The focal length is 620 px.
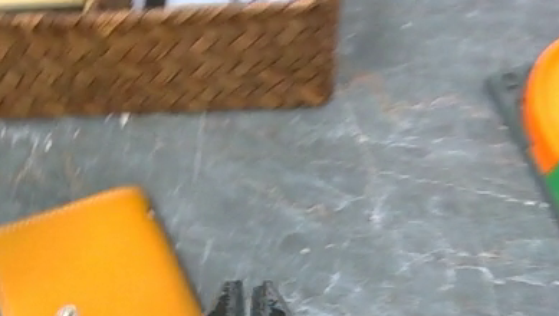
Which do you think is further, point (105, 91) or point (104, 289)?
point (105, 91)

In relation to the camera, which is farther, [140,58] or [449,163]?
[449,163]

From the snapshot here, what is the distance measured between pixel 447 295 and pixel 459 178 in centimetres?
6.2

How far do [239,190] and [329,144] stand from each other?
5.3 centimetres

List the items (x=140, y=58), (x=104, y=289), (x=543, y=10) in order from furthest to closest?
(x=543, y=10) → (x=140, y=58) → (x=104, y=289)

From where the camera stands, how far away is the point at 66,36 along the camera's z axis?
0.905 ft

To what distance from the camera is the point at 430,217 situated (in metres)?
0.31

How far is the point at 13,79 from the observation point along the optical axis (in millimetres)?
301

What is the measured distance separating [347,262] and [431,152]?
0.07 metres

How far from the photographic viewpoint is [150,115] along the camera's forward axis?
335 mm

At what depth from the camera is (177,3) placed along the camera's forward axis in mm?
343

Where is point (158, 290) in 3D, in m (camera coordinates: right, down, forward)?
(-0.054, 0.059, 0.270)

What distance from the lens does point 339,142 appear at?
0.33 meters

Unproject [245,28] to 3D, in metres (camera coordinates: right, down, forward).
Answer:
(-0.016, -0.056, 0.280)

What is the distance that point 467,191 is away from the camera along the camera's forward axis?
0.32 m

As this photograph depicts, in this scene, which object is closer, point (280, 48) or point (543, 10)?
point (280, 48)

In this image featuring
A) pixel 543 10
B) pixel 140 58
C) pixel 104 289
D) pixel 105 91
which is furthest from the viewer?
pixel 543 10

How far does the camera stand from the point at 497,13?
36.8cm

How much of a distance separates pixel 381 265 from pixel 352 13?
15.2 centimetres

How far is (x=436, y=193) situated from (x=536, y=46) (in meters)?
0.11

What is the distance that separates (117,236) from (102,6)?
0.336 feet

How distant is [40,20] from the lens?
267 millimetres

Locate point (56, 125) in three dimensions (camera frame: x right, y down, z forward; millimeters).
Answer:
(-120, -17, 332)
